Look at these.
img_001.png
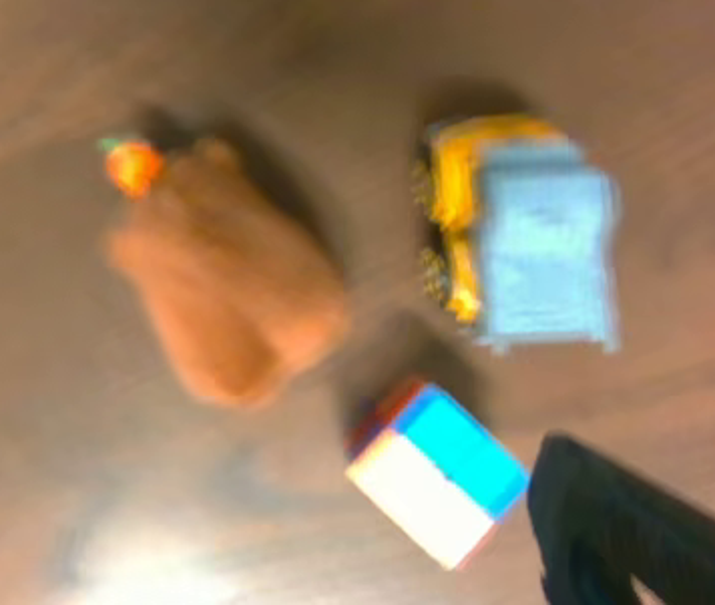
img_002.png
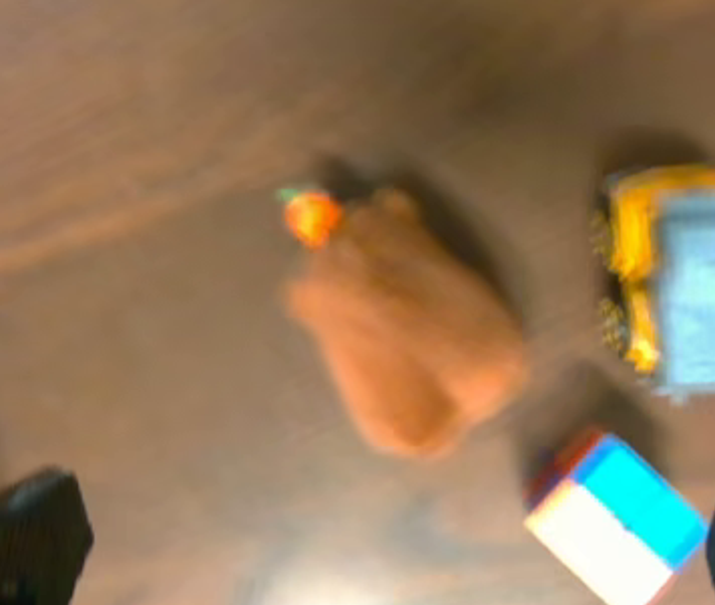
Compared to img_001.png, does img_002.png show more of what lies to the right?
no
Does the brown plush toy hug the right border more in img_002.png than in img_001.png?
yes
